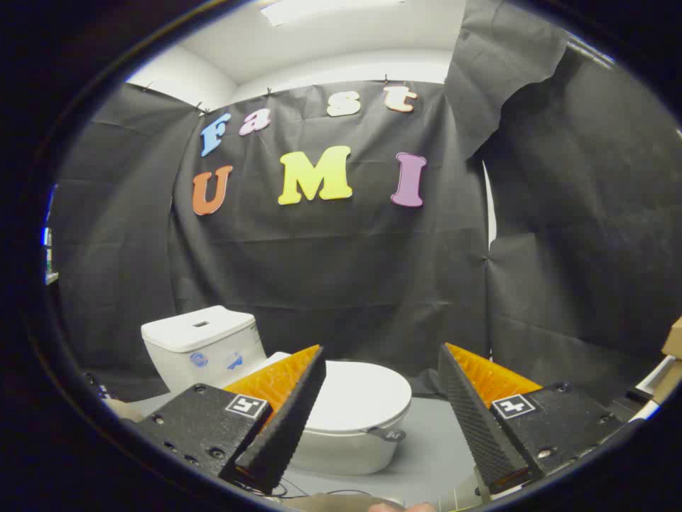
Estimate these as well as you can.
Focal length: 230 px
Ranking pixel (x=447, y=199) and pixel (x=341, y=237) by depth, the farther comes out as pixel (x=341, y=237).
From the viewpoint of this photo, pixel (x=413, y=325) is 101.6 cm away.
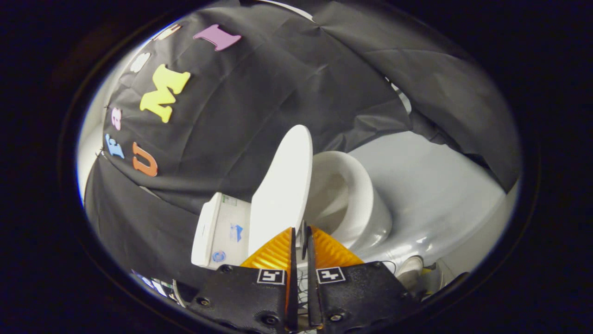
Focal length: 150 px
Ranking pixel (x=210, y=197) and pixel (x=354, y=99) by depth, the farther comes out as pixel (x=210, y=197).
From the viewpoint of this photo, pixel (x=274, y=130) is 86.7 cm away.
